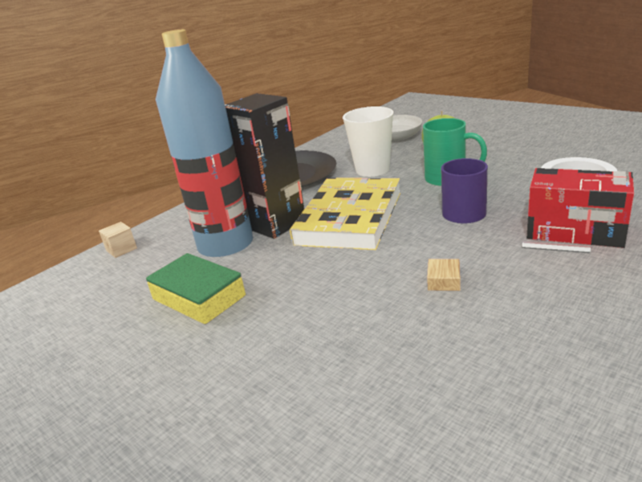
How much distance separates the camera from the book at (347, 214)?
Options: 819 millimeters | 1650 millimeters | 6700 millimeters | 3325 millimeters
819 millimeters
closer to camera: the point at (303, 184) or the cube at (118, 239)?
Options: the cube at (118, 239) | the point at (303, 184)
the cube at (118, 239)
What's the depth of the sponge at (196, 287) in this frame?
Options: 1027 millimeters | 1553 millimeters | 679 millimeters | 2350 millimeters
679 millimeters
Please tell me the depth of the point at (436, 124) as seen from the camera.
Options: 230 millimeters | 939 millimeters | 114 millimeters | 464 millimeters
939 millimeters
Which is closer to the camera if you compare the cup at (370, 139) and the point at (81, 283)?
Options: the cup at (370, 139) | the point at (81, 283)
the point at (81, 283)
